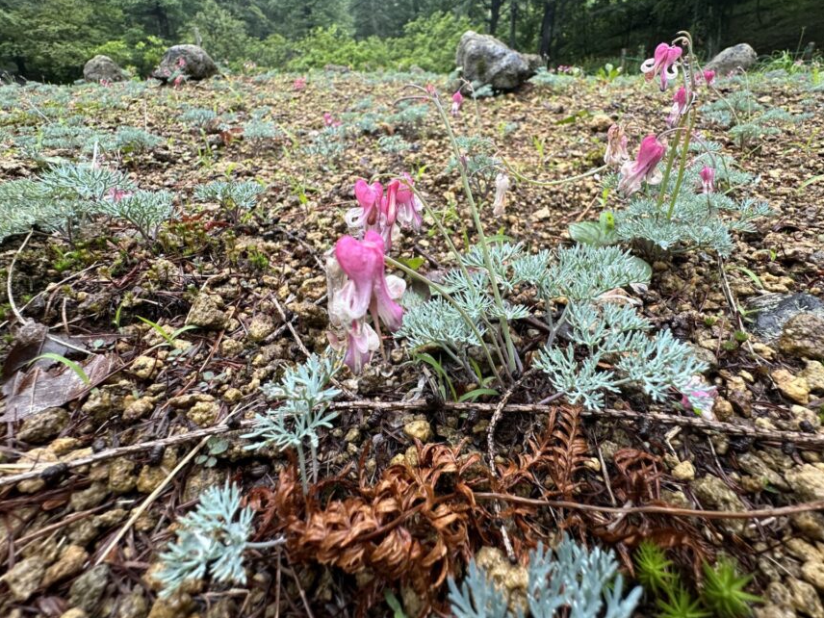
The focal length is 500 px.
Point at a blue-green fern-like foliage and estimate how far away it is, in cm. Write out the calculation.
Location: (209, 542)
Edges: (167, 597), (240, 497)
Size in pixels = √((240 − 167)² + (597 − 497)²) = 124 px
Actual size ≈ 3.3 cm
Depth = focal length × actual size / size in pixels = 500 × 3.3 / 124 = 13.3 cm
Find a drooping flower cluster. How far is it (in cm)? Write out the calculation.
Location: (368, 268)
Edges: (347, 364), (395, 179)
Size in pixels = √((395 − 347)² + (364 − 179)²) = 191 px
Actual size ≈ 5.9 cm
Depth = focal length × actual size / size in pixels = 500 × 5.9 / 191 = 15.4 cm
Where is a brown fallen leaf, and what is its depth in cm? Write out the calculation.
Location: (50, 387)
Edges: (5, 404), (111, 363)
Size in pixels = √((111 − 5)² + (404 − 363)²) = 114 px
Actual size ≈ 4.4 cm
Depth = focal length × actual size / size in pixels = 500 × 4.4 / 114 = 19.3 cm
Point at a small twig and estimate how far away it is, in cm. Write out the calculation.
Location: (494, 473)
Edges: (502, 396), (511, 563)
Size in pixels = √((511 − 502)² + (563 − 396)²) = 167 px
Actual size ≈ 5.4 cm
Depth = focal length × actual size / size in pixels = 500 × 5.4 / 167 = 16.2 cm
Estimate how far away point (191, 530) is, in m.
0.132
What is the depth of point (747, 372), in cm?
20.2
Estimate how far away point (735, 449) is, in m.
0.173
